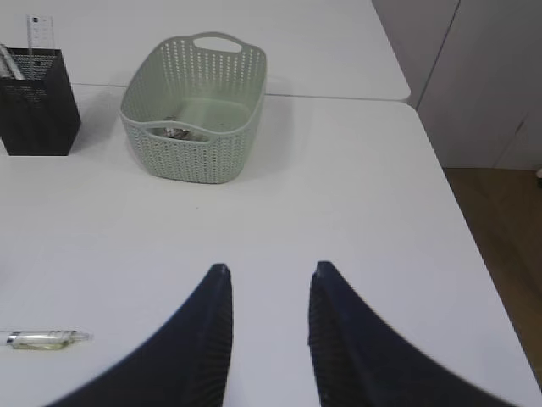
Q: which way to nudge the arm for the basket near (197,162), left or right
Reply in plain English.
A: In this image, the basket near (197,162) sits on the gripper's left.
Q: How far ahead of your fingertips is the basket near (197,162), counting only the way the gripper faces (cm)? Round it. Reply in plain English.
A: Looking down the gripper's axis, the fingertips are behind the basket near (197,162) by 34 centimetres.
